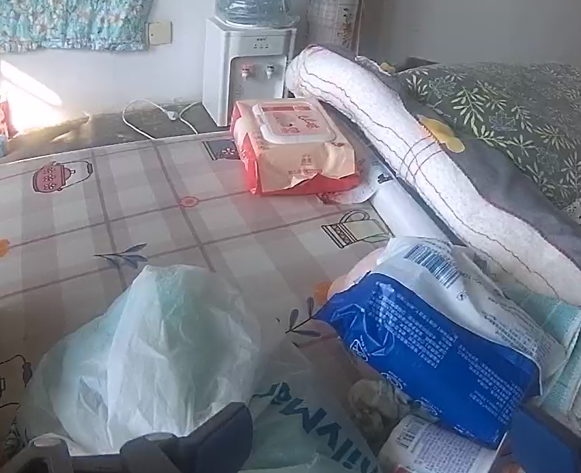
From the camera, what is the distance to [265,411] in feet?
0.78

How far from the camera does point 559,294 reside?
1.184 feet

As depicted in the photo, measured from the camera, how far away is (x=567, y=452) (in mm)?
89

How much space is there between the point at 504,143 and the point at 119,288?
42.0cm

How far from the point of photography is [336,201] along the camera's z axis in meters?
0.55

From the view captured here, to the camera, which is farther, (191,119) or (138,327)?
(191,119)

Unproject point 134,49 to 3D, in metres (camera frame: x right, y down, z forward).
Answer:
(-0.603, -0.702, 1.776)

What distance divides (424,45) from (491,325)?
2.16 meters

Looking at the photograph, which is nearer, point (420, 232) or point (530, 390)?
point (530, 390)

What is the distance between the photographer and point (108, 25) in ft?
5.51

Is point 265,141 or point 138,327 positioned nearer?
point 138,327

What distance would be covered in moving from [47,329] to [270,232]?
230 mm

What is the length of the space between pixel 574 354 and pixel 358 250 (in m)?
0.23

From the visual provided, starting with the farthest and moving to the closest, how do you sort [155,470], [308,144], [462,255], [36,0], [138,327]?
[36,0] → [308,144] → [462,255] → [138,327] → [155,470]

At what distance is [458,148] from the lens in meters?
0.49

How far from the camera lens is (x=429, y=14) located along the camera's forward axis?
2.07 meters

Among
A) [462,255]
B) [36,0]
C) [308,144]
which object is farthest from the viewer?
[36,0]

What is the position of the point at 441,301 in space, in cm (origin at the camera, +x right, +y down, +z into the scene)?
(8.5, 3.6, 27.9)

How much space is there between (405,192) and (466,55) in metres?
2.07

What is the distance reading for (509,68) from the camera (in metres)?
0.69

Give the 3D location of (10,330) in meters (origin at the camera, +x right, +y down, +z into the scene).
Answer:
(-0.237, 0.069, 0.375)

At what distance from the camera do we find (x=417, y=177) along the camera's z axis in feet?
1.62

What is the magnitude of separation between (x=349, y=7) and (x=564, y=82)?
1.26 metres
